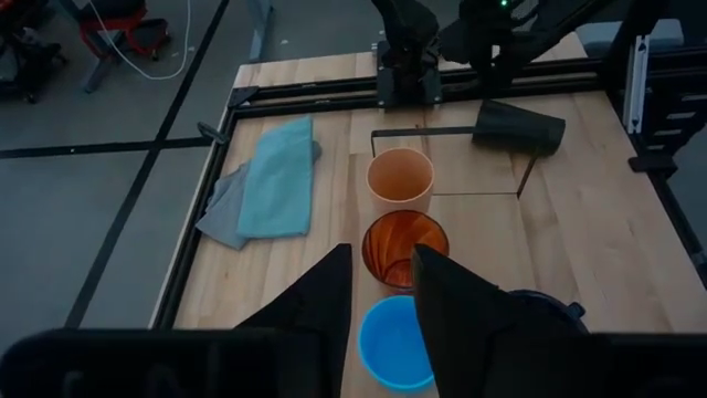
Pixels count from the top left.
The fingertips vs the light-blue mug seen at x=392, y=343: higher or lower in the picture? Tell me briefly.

The fingertips are higher in the picture.

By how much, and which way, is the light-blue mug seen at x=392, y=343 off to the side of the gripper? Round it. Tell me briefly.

Estimate: 3 cm right.

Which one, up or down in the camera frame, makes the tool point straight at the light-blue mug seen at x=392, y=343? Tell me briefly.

Direction: down.

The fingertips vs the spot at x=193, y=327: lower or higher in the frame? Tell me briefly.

In the frame, the fingertips appear higher than the spot at x=193, y=327.

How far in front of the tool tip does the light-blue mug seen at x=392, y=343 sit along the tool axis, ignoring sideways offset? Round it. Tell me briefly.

24 cm or so.

